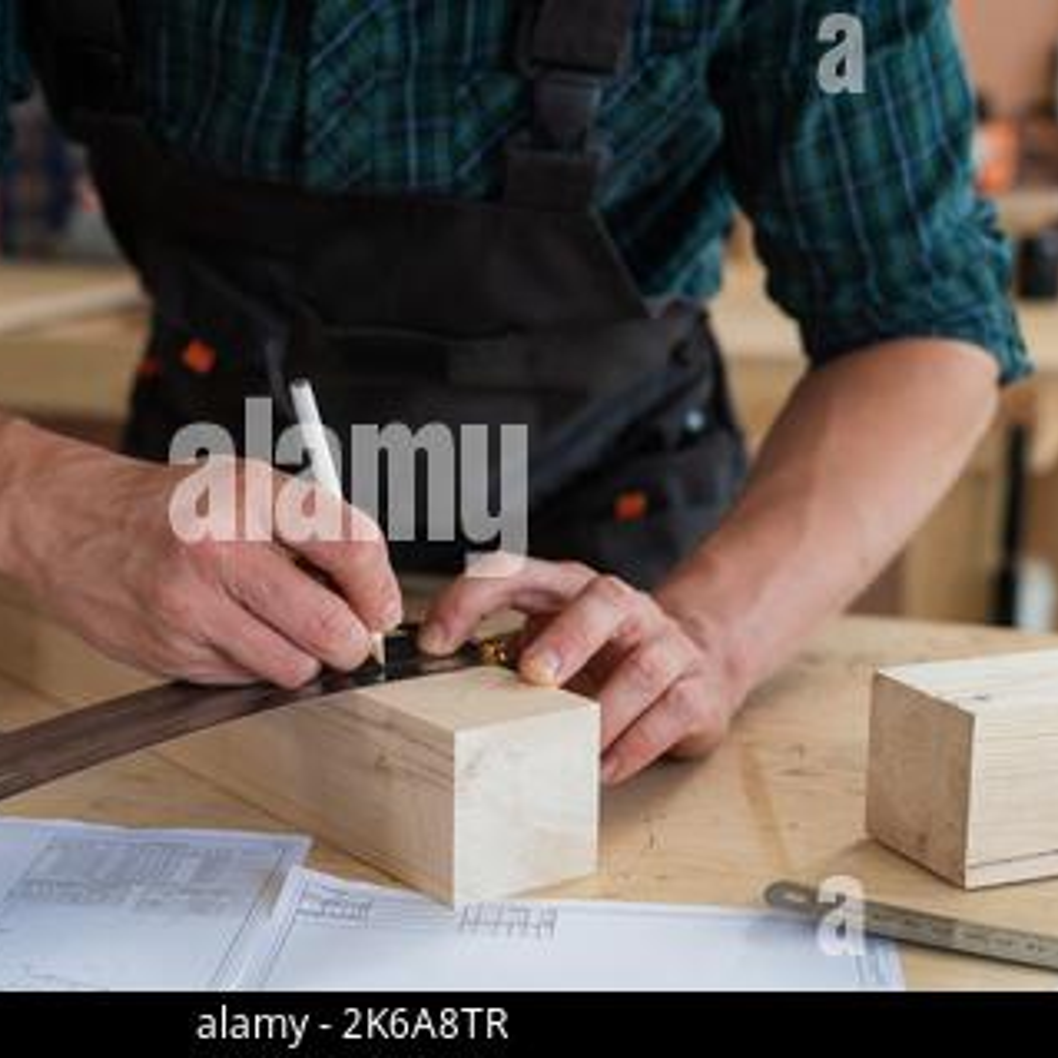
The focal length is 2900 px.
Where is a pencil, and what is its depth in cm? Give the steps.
Position in the image: (323, 469)
Opposite edges: (296, 379), (383, 664)
Span in the image = √((383 - 296)² + (664 - 379)²) = 298 px
True span ≈ 14.0 cm
Depth = focal length · true span / span in the image = 2900 · 14.0 / 298 = 136.2 cm
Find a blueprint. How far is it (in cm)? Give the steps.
Position in the image: (542, 950)
Opposite edges: (270, 936), (900, 970)
Span in the image = √((900 - 270)² + (970 - 936)²) = 631 px
True span ≈ 26.5 cm
Depth = focal length · true span / span in the image = 2900 · 26.5 / 631 = 121.8 cm
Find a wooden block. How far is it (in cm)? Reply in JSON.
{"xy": [353, 754], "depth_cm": 130.6}
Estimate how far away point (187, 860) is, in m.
1.305
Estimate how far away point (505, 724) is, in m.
1.254
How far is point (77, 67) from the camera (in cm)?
166.7
